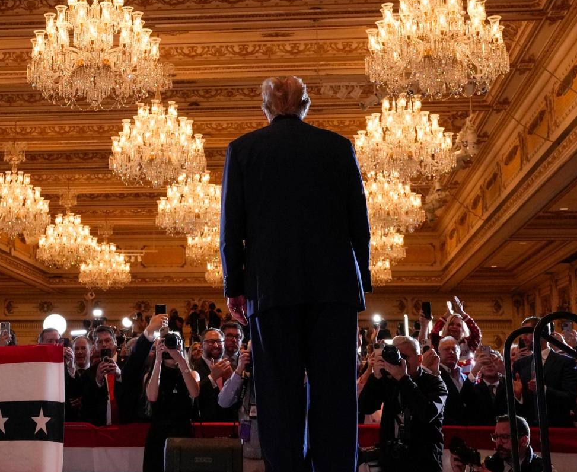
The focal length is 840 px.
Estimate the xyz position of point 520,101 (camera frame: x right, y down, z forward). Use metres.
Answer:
(3.26, -1.88, 11.84)

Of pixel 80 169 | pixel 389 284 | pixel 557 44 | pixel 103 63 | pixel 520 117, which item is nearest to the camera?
pixel 103 63

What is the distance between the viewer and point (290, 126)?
285 cm

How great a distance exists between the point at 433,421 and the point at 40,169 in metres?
12.7

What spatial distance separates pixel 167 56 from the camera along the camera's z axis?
11.3 metres

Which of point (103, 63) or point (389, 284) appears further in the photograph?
point (389, 284)

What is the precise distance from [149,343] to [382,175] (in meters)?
7.46

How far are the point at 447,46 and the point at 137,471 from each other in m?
4.17

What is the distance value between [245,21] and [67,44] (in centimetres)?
272

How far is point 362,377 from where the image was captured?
17.7 ft

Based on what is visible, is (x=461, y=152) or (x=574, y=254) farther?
(x=574, y=254)

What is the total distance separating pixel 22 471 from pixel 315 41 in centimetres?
841

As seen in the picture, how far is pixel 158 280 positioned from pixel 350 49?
41.5ft

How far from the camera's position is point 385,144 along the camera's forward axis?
9.38m

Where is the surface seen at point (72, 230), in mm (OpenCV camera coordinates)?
(-3952, -103, 15438)

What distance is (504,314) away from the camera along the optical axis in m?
22.4

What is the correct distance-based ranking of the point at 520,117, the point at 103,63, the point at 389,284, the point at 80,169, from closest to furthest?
the point at 103,63
the point at 520,117
the point at 80,169
the point at 389,284

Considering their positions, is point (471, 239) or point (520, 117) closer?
point (520, 117)

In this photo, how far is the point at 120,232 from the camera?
22001 millimetres

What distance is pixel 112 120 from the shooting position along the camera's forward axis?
12.8 meters

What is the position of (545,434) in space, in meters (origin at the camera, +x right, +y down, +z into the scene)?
(0.98, 0.76, 3.22)

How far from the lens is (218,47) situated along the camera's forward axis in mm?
11169

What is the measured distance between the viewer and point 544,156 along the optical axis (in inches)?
425
